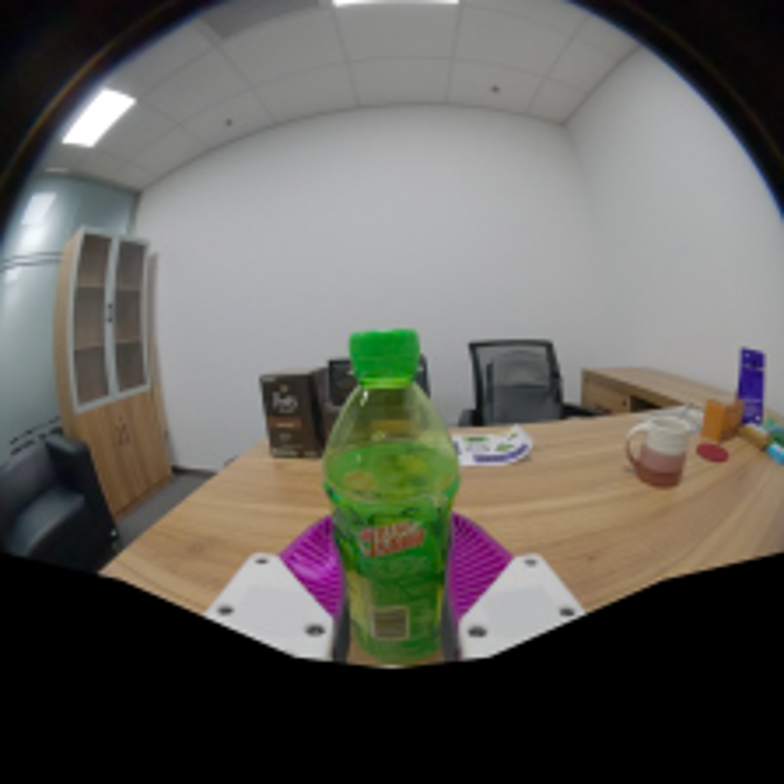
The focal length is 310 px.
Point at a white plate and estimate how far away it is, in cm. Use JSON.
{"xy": [495, 446], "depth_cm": 49.5}
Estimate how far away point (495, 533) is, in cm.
27.5
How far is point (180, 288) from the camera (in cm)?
167.8
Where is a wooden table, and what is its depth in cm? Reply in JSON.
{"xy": [596, 519], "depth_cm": 25.5}
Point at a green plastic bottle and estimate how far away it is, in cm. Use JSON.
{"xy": [390, 491], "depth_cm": 9.2}
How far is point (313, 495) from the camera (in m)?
0.382
